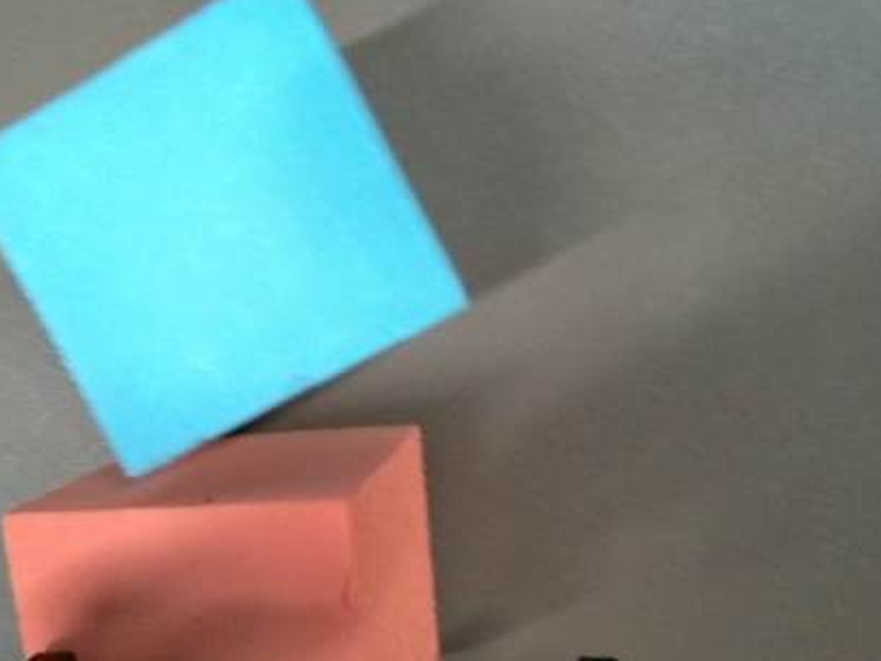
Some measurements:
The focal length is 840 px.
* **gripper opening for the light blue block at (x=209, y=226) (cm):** 6
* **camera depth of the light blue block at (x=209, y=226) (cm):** 13
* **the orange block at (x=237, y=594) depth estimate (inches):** 5
